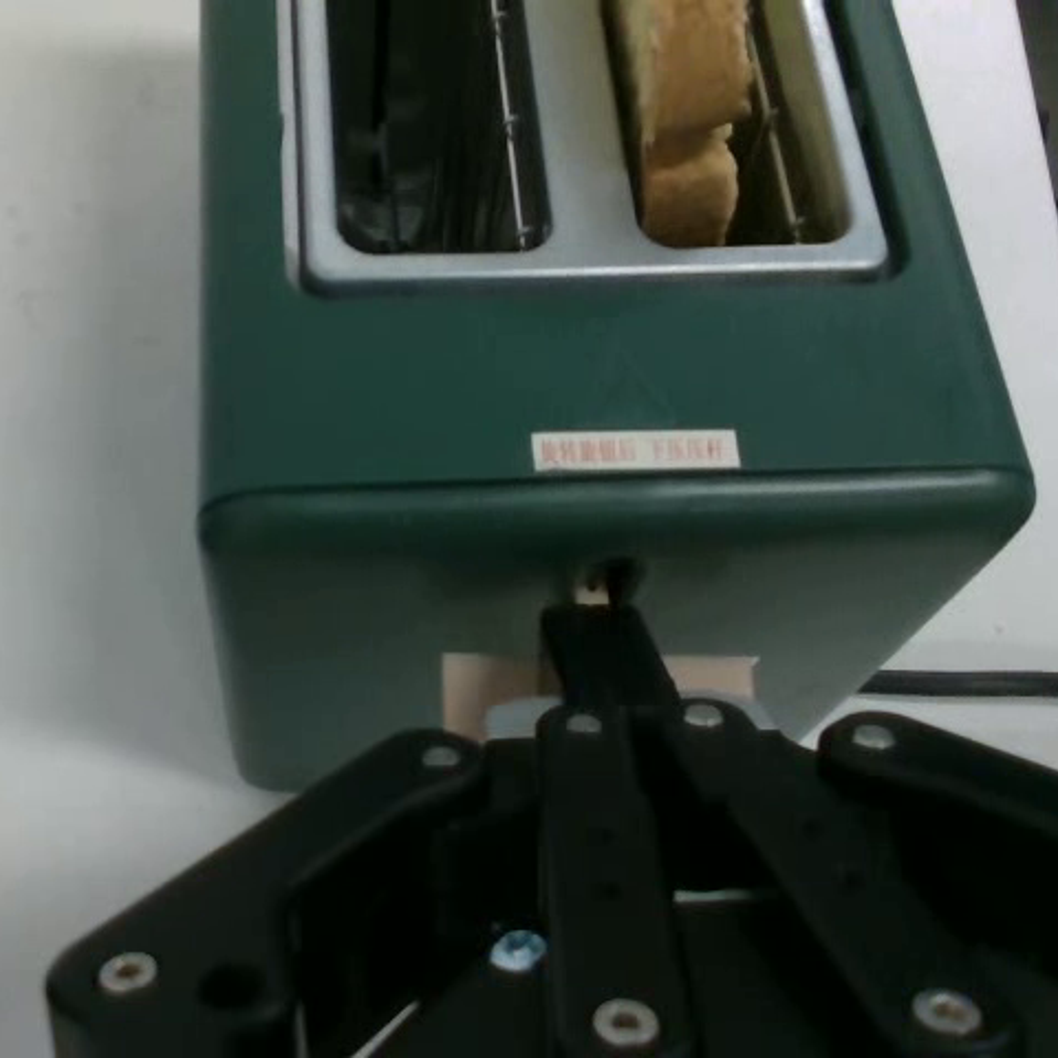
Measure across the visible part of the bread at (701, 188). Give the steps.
Physical size ≈ 1.5 cm
Edge pixels: (642, 188), (737, 188)
Size in the image = 737 - 642 = 95 px
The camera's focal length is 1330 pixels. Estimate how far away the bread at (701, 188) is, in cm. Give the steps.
Depth = focal length × physical size / size in the image = 1330 × 1.5 / 95 = 21.0 cm
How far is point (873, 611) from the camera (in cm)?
22.6
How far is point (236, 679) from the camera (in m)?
0.247
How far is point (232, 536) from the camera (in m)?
0.193
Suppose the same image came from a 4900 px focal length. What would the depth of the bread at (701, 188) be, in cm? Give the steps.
Depth = focal length × physical size / size in the image = 4900 × 1.5 / 95 = 77.4 cm
